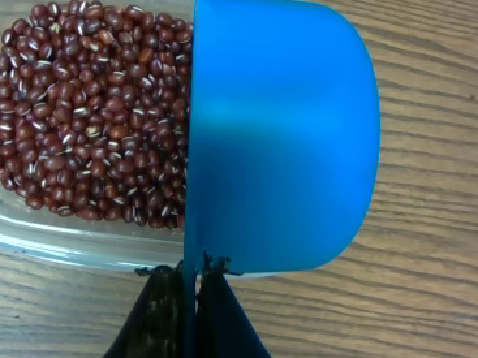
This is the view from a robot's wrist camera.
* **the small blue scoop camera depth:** 9.8 centimeters
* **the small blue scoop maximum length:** 6.7 centimeters
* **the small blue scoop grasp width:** 4.5 centimeters
